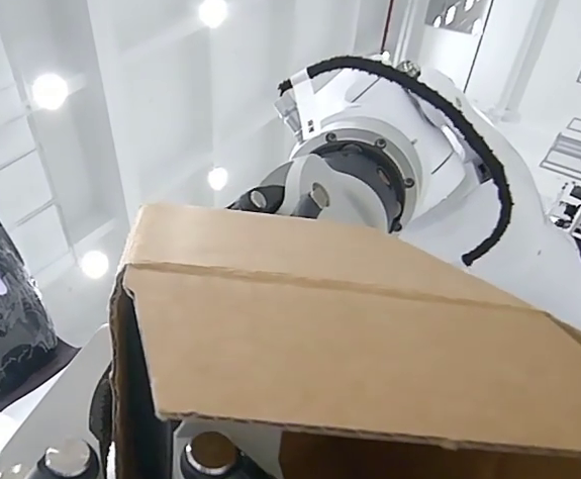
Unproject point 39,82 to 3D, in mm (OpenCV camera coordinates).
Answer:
(-1508, -964, 2865)

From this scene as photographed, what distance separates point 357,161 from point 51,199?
329.2 cm

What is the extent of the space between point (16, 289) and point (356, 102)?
34.7 centimetres

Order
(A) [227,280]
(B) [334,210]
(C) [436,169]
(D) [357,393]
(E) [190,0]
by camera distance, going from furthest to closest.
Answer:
(E) [190,0]
(C) [436,169]
(B) [334,210]
(A) [227,280]
(D) [357,393]

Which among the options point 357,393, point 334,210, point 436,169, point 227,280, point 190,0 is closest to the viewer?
point 357,393

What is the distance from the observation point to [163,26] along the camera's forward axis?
3.627m

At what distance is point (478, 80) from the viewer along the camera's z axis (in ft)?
21.372

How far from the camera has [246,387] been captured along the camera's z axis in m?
0.075

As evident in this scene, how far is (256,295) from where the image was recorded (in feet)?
0.338

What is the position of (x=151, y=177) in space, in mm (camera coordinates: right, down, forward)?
(-1141, -505, 3903)

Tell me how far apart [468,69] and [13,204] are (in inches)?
215.96

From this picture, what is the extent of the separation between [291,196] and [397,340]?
0.122m

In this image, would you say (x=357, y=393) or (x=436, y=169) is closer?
(x=357, y=393)

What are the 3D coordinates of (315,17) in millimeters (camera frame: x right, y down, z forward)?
(165, -2050, 5157)

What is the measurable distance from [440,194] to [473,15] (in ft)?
22.305

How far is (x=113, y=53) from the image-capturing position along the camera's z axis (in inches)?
124.79

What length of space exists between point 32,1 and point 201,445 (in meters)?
3.357

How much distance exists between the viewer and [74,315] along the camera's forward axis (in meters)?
3.539

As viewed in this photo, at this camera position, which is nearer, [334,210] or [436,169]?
[334,210]

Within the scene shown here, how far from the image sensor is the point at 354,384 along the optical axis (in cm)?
8.2

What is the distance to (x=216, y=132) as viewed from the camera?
4.411 m

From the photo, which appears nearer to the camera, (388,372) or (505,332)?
(388,372)

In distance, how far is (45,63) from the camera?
290.6 cm
